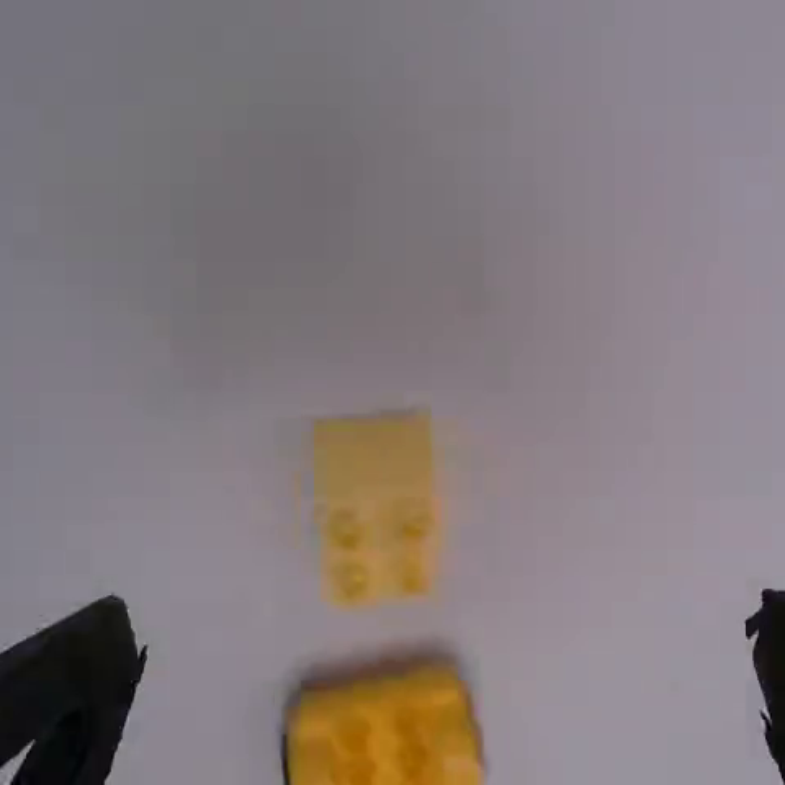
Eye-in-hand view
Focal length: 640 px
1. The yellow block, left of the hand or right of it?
left
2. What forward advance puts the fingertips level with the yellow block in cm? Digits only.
6.8
